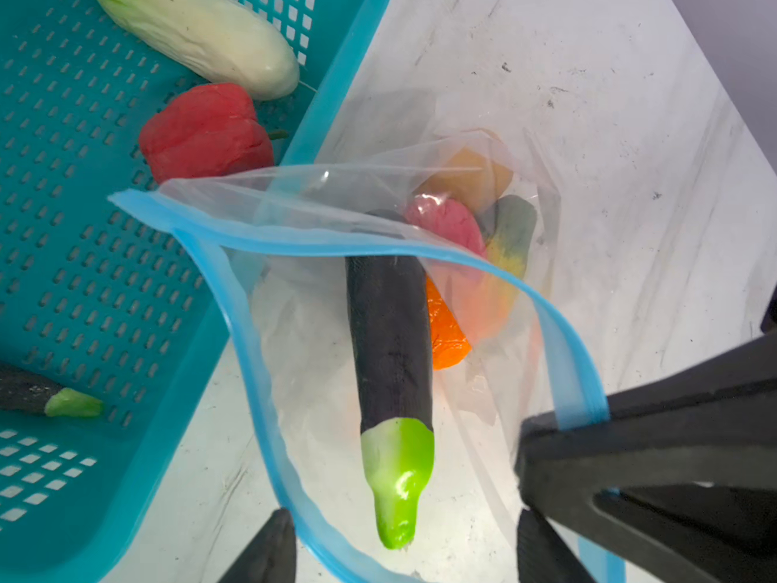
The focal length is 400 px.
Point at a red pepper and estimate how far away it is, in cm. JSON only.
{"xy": [206, 131], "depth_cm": 23.5}
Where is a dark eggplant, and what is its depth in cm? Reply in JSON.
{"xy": [389, 338], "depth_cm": 17.0}
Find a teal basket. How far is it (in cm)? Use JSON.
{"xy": [10, 174], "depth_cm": 25.3}
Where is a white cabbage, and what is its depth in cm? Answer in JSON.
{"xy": [193, 27], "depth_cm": 25.5}
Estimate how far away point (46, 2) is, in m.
0.275
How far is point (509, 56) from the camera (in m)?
0.393
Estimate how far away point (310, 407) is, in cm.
28.2
